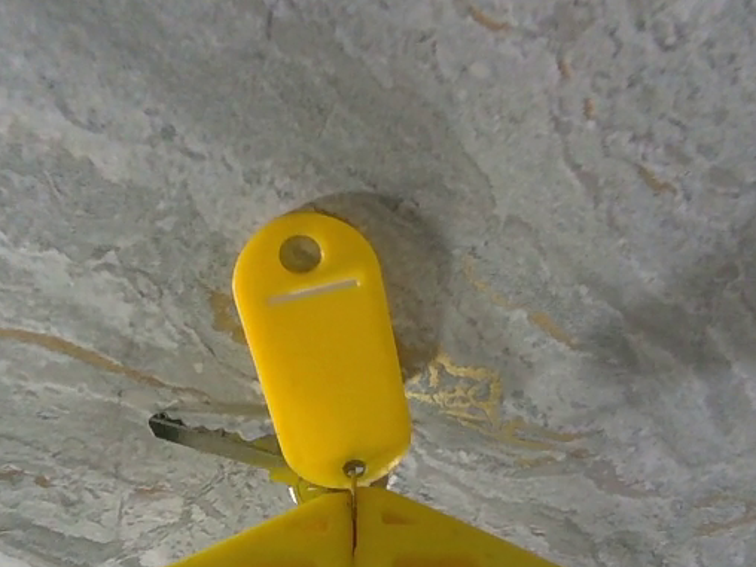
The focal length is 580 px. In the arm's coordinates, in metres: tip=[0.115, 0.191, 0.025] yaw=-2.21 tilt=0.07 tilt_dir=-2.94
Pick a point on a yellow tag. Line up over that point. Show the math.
Yellow tag: at (319, 347)
Going straight down, the gripper lands at: (351, 495)
Gap right in the image ≈ -0.004 m
Gap up in the image ≈ 0.028 m
Image right, in the arm's axes = (cos(yaw), sin(yaw)) = (cos(-2.21), sin(-2.21)) = (-0.597, -0.803)
Image up, in the arm's axes = (-sin(yaw), cos(yaw)) = (0.803, -0.597)
Move = gap right × image right + gap up × image up = -0.004 × (-0.597, -0.803) + 0.028 × (0.803, -0.597) = (0.025, -0.014) m
Goal = tip + move = (0.115, 0.191) + (0.025, -0.014) = (0.140, 0.177) m
Length of the move = √(0.025² + (-0.014)²) = 0.029 m
Lined up before moving (within 0.02 m)? 0.029 ≥ 0.02, so no
